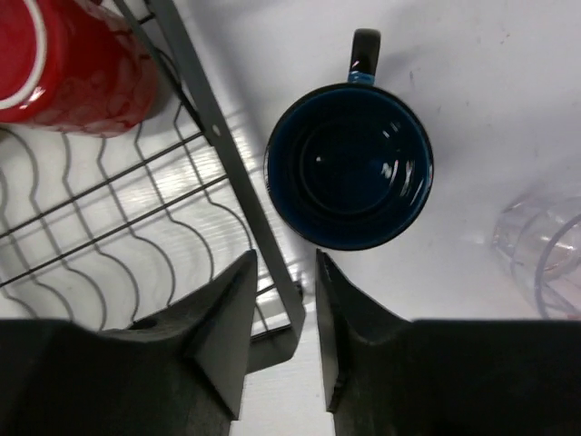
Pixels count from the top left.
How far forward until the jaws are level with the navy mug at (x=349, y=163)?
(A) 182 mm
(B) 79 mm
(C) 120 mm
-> (C) 120 mm
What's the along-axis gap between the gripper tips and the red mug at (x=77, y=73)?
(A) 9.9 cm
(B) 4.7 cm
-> (A) 9.9 cm
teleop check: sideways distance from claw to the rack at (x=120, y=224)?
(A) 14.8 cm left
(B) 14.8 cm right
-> (A) 14.8 cm left
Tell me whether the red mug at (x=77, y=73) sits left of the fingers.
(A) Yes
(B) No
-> (A) Yes
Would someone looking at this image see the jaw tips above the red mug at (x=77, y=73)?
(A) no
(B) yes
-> (A) no
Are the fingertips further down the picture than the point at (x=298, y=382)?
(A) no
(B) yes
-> (A) no
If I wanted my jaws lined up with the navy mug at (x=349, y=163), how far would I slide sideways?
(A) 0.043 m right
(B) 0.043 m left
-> (A) 0.043 m right
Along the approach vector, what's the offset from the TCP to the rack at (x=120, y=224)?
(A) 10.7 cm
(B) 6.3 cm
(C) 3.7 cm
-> (A) 10.7 cm
